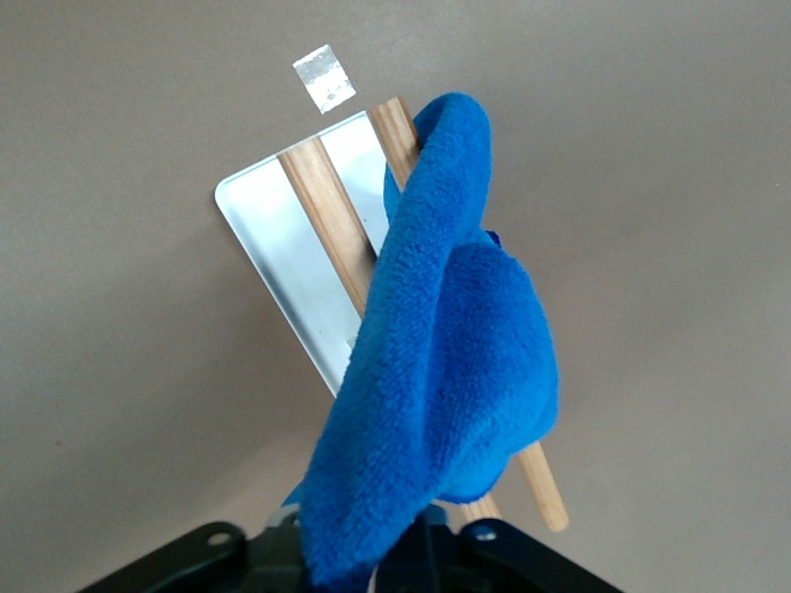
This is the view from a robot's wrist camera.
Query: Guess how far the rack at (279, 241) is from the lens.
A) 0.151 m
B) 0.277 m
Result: B)
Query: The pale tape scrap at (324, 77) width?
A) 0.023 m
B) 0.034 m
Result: A)
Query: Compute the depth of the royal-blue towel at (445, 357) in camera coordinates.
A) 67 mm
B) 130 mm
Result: B)
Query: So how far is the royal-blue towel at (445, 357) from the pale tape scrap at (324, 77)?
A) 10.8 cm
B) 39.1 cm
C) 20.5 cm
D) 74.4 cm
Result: C)
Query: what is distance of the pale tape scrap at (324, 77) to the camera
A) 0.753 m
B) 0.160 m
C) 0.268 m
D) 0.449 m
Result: C)
